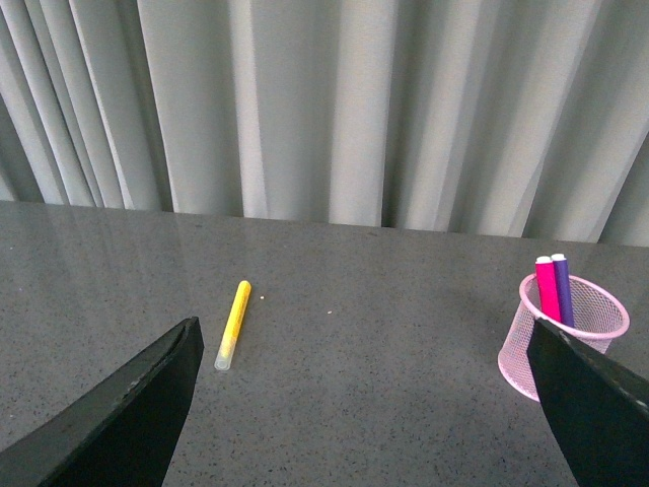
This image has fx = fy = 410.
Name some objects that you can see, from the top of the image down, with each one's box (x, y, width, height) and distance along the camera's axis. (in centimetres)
- purple marker: [552, 254, 23, 74]; 35.3 cm
- pink marker: [535, 256, 27, 67]; 36.4 cm
- yellow marker: [214, 281, 37, 89]; 43.9 cm

